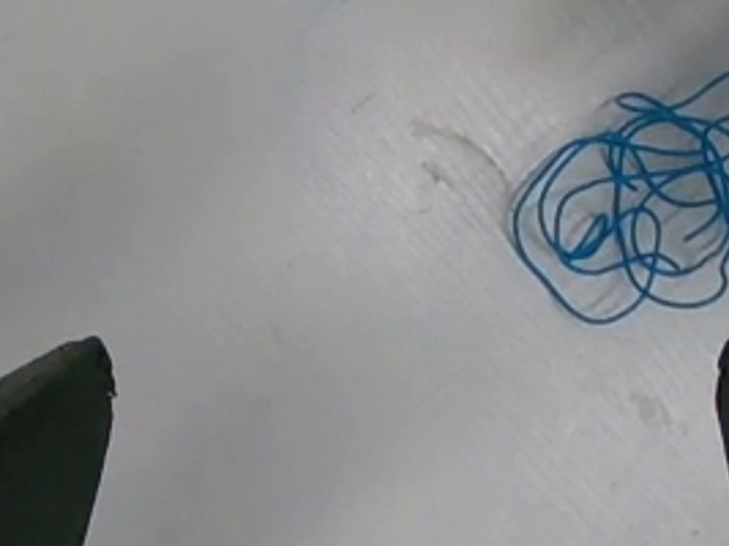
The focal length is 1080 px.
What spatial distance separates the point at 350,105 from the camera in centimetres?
37.4

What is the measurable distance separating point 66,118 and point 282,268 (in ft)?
0.29

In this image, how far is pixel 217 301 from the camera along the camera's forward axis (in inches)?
14.65

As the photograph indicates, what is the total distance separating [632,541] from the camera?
38.8 cm

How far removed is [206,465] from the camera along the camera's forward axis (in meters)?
0.37

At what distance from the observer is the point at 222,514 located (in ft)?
1.23

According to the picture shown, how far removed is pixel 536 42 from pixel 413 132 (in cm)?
5.5

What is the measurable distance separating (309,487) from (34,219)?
13.1 cm

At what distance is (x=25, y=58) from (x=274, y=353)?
0.13 metres

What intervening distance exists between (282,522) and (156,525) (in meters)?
0.04

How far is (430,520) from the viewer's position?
381 millimetres

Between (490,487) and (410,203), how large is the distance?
0.344 feet

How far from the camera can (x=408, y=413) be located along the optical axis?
1.244 feet

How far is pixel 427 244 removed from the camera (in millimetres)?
378

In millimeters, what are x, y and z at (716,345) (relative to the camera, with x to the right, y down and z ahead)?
(130, 27, 388)

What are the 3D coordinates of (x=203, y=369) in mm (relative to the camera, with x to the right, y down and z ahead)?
(-55, 33, 373)

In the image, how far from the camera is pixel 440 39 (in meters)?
0.38

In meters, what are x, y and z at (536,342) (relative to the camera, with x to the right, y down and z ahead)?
(0.062, 0.025, 0.382)
